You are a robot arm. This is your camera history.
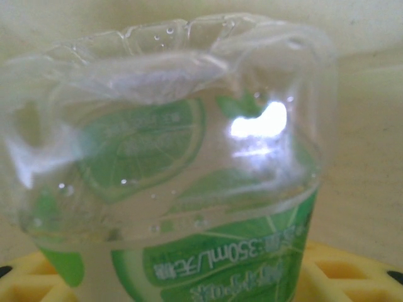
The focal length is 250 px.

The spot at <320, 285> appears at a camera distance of 2 in.
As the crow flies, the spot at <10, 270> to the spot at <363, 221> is 7 in.
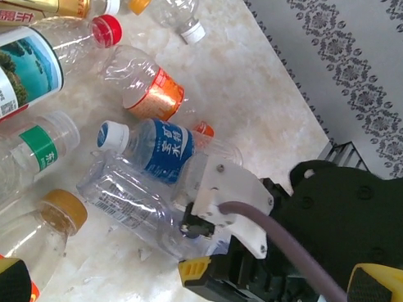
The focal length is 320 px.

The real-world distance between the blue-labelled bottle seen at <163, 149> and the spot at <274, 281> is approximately 6 in.
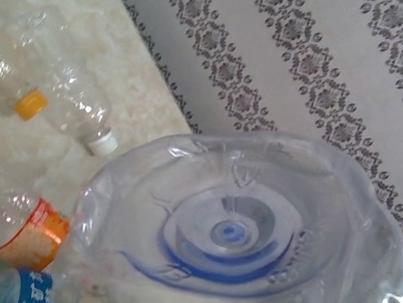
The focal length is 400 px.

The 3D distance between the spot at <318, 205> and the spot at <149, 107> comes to 21 in.
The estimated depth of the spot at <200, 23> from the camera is 27 in.
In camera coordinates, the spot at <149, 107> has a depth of 24 in.
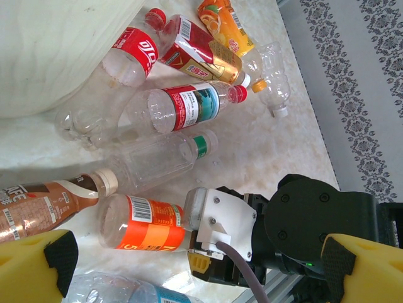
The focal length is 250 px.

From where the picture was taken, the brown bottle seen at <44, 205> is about 9 in away.
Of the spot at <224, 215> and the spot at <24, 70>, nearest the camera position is the spot at <24, 70>.
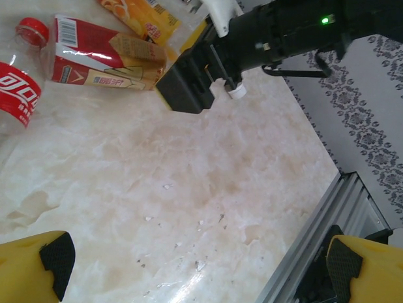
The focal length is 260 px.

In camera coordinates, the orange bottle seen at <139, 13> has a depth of 14 in.
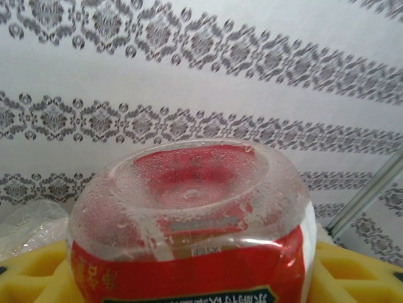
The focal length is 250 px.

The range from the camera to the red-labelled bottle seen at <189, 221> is 2 in.
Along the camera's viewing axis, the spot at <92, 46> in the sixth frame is 11 in out.
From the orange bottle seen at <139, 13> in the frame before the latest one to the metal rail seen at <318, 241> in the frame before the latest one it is 20 in.
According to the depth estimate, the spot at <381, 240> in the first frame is 5 in from the camera.
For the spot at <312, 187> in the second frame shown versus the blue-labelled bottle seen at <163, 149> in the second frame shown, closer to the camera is the spot at <312, 187> in the second frame shown.
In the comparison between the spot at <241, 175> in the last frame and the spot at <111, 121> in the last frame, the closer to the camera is the spot at <241, 175> in the last frame.
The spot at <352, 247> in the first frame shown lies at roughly 6 in from the camera.
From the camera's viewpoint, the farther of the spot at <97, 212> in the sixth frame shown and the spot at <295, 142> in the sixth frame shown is the spot at <295, 142> in the sixth frame shown.
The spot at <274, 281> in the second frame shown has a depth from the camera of 10 in.
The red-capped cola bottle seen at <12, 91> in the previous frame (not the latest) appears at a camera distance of 9 in.
